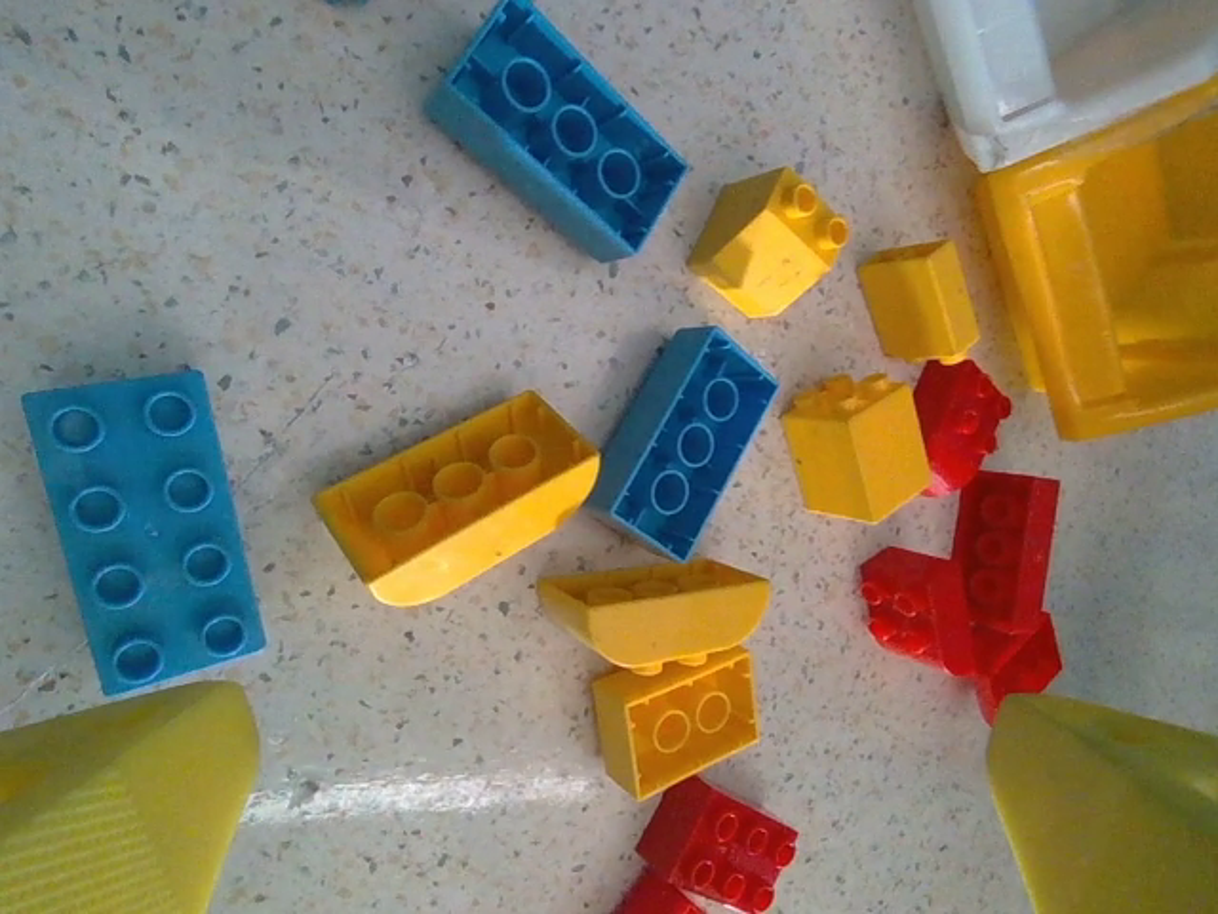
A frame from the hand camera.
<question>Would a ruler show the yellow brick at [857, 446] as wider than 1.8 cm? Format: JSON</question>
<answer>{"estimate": true}</answer>
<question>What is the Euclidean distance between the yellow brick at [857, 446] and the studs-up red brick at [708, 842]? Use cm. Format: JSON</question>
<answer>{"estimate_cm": 13.6}</answer>
